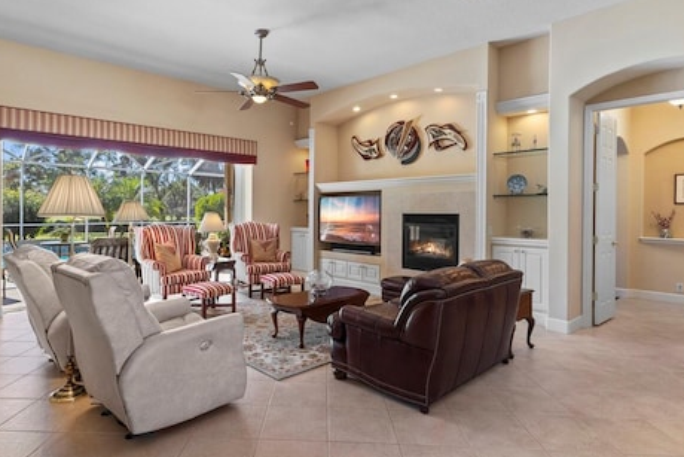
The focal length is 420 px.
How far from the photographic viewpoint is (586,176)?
5008mm

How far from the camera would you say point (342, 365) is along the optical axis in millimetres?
3349

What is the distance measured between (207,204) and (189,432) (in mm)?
5823

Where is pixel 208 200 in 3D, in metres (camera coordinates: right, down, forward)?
(-2.59, -0.55, 7.80)

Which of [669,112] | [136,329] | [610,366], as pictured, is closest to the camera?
[136,329]

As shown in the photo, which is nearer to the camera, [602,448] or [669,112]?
[602,448]

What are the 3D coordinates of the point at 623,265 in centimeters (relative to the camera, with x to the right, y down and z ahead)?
(430, 56, 694)

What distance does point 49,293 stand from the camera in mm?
2966

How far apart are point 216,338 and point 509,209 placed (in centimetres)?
436

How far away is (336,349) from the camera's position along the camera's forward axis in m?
3.40

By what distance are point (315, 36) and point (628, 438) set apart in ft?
14.8

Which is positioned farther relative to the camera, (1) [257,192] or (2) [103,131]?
(1) [257,192]

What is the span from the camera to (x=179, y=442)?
2382 mm

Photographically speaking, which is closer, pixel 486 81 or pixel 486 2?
pixel 486 2

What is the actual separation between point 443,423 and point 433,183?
12.6 ft

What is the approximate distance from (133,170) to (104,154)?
55cm

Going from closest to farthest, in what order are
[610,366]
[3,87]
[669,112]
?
[610,366] → [3,87] → [669,112]

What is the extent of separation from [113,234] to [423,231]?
522cm

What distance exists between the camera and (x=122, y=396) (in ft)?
7.40

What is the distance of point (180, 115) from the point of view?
244 inches

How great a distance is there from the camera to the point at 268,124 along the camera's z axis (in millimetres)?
7376

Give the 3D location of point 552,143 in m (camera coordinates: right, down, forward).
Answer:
(2.34, -0.96, 4.92)

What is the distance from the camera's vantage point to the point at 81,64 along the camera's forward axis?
5155 millimetres
